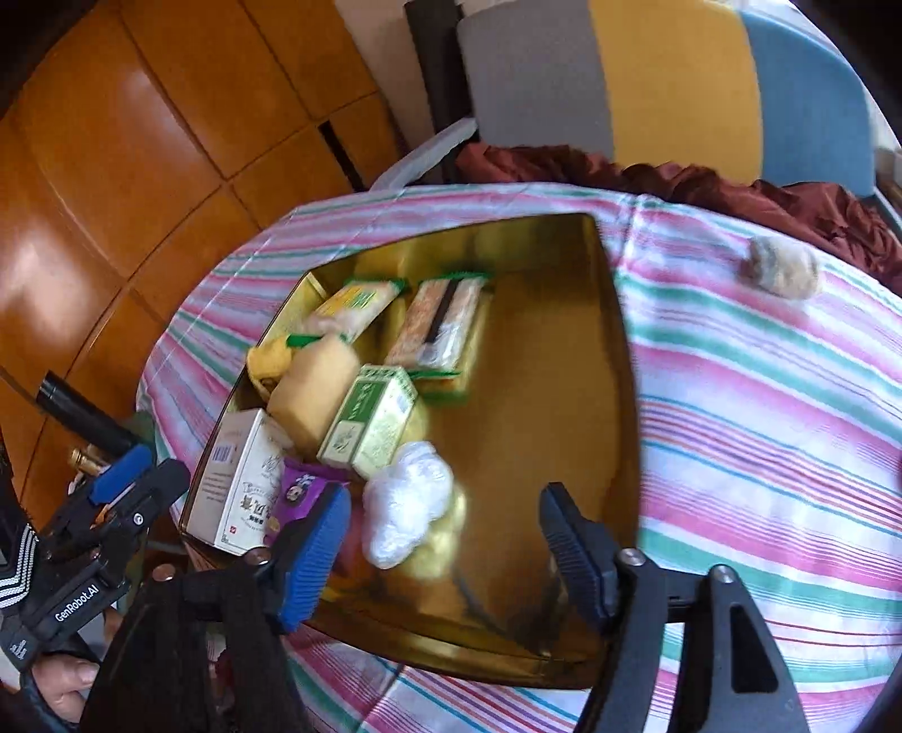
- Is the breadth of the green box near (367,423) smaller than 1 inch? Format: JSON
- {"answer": false}
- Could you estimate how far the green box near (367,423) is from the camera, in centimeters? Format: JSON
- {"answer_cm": 20}
